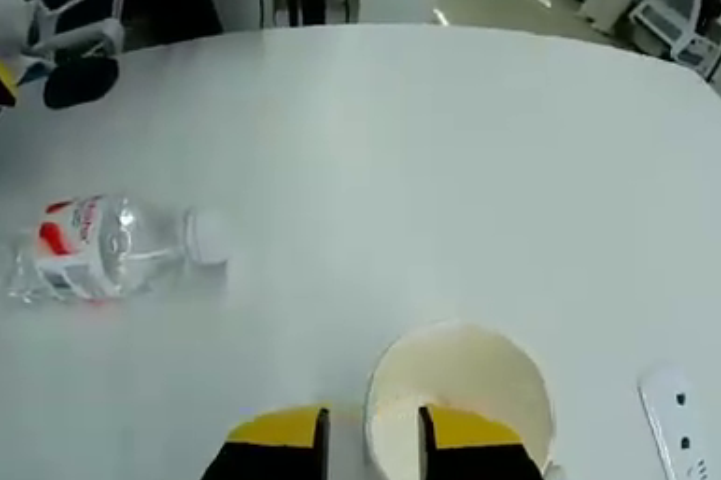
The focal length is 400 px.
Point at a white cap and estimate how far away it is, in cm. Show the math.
Location: (204, 234)
Edges: (206, 211), (206, 264)
Apparent span = 264 − 211 = 53 px
True span ≈ 2.8 cm
Distance from the camera = focal length × true span / apparent span = 400 × 2.8 / 53 = 21.1 cm
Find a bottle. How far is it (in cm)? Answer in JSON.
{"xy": [96, 247], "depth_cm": 17.1}
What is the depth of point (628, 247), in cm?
26.6
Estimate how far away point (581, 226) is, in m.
0.274
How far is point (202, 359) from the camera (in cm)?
19.5
